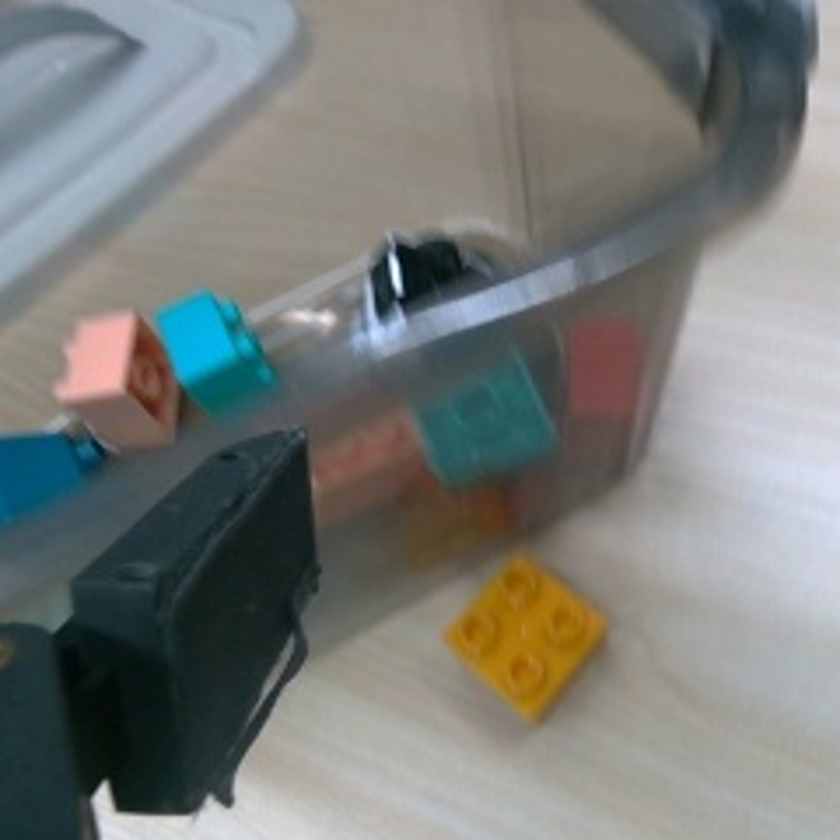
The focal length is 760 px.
**Question:** If things can only be pushed rightward in the camera's view, which of the yellow brick at (526, 631) or the lid should be pushed to widen the gap between them?
**Answer:** the yellow brick

**Question:** Suppose the lid stays put and the yellow brick at (526, 631) is blown away from it. Would the yellow brick at (526, 631) drift to the right in the photo?
**Answer:** yes

**Question:** Suppose a depth sensor read the lid as exactly as far away as the yellow brick at (526, 631), and the reading for the yellow brick at (526, 631) was accurate. Was the reading for the lid too high or too low?
**Answer:** too low

**Question:** Which of the lid or the yellow brick at (526, 631) would a ball rolled straight from the camera at constant speed hit first, if aimed at each in turn?
**Answer:** the yellow brick

